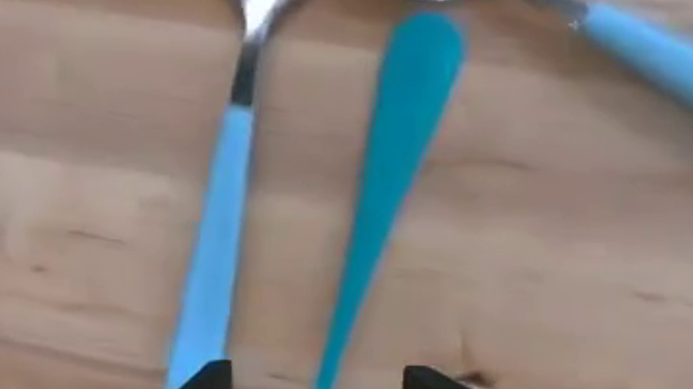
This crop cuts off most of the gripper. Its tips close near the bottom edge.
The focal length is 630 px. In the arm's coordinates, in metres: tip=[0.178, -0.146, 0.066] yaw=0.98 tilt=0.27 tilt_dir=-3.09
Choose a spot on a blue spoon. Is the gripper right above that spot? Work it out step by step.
Blue spoon: at (692, 47)
Going straight down, the gripper lands at: (354, 305)
Offset right in the image ≈ 0.083 m
Offset up in the image ≈ 0.069 m
Image right, in the arm's axes = (cos(yaw), sin(yaw)) = (cos(0.98), sin(0.98)) = (0.557, 0.830)
Image up, in the arm's axes = (-sin(yaw), cos(yaw)) = (-0.830, 0.557)
Move = offset right * image right + offset up * image up = 0.083 * (0.557, 0.830) + 0.069 * (-0.830, 0.557) = (-0.011, 0.107) m
New position = tip + move = (0.178, -0.146) + (-0.011, 0.107) = (0.167, -0.039) m
Distance to move = sqrt((-0.011)^2 + 0.107^2) = 0.108 m
Lined up (within 0.02 m)? 0.108 >= 0.02, so no
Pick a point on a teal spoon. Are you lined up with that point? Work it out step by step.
Teal spoon: at (370, 205)
Going straight down, the gripper lands at: (354, 305)
Offset right in the image ≈ 0.004 m
Offset up in the image ≈ 0.029 m
Image right, in the arm's axes = (cos(yaw), sin(yaw)) = (cos(0.98), sin(0.98)) = (0.557, 0.830)
Image up, in the arm's axes = (-sin(yaw), cos(yaw)) = (-0.830, 0.557)
Move = offset right * image right + offset up * image up = 0.004 * (0.557, 0.830) + 0.029 * (-0.830, 0.557) = (-0.022, 0.019) m
New position = tip + move = (0.178, -0.146) + (-0.022, 0.019) = (0.156, -0.127) m
Distance to move = sqrt((-0.022)^2 + 0.019^2) = 0.029 m
Lined up (within 0.02 m)? 0.029 >= 0.02, so no
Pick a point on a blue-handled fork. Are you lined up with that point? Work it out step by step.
Blue-handled fork: at (226, 222)
Going straight down, the gripper lands at: (354, 305)
Offset right in the image ≈ -0.038 m
Offset up in the image ≈ 0.024 m
Image right, in the arm's axes = (cos(yaw), sin(yaw)) = (cos(0.98), sin(0.98)) = (0.557, 0.830)
Image up, in the arm's axes = (-sin(yaw), cos(yaw)) = (-0.830, 0.557)
Move = offset right * image right + offset up * image up = -0.038 * (0.557, 0.830) + 0.024 * (-0.830, 0.557) = (-0.041, -0.018) m
New position = tip + move = (0.178, -0.146) + (-0.041, -0.018) = (0.137, -0.164) m
Distance to move = sqrt((-0.041)^2 + (-0.018)^2) = 0.045 m
Lined up (within 0.02 m)? 0.045 >= 0.02, so no
